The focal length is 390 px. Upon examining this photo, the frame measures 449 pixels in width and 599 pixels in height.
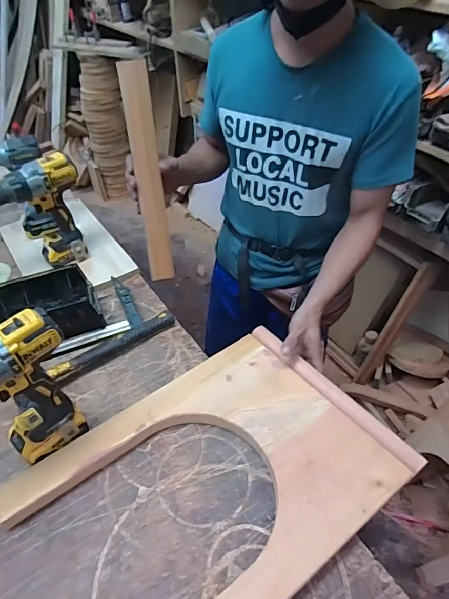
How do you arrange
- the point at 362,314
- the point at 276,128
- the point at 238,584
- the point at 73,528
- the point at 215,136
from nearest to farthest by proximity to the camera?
the point at 238,584, the point at 73,528, the point at 276,128, the point at 215,136, the point at 362,314

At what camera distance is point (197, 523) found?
0.554m

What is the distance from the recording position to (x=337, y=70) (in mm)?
734

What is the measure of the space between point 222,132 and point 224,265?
1.103 feet

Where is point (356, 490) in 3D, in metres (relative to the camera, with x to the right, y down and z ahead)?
(0.191, 0.278, 0.553)

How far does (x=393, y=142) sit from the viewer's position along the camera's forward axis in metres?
0.756

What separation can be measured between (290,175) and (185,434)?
551mm

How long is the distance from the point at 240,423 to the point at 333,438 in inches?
5.95

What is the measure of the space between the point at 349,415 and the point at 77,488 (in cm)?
46.8

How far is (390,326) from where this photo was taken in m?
1.552

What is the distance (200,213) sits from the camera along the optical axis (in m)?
2.619

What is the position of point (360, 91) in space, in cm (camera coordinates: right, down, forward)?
(22.8, -34.7, 72.7)

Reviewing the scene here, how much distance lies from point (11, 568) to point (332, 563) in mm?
453

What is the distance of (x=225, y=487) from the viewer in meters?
0.595

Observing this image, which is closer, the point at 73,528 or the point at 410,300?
the point at 73,528

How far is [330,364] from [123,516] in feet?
4.299

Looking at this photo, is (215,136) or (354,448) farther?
(215,136)

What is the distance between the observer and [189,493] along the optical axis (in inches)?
23.19

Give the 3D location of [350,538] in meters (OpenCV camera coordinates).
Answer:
(0.172, 0.330, 0.516)

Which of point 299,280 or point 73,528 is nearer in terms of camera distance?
point 73,528

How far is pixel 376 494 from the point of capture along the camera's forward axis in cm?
55.8

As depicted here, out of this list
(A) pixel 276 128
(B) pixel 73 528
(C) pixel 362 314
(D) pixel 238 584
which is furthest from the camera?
(C) pixel 362 314

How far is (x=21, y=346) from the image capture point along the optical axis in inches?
19.78
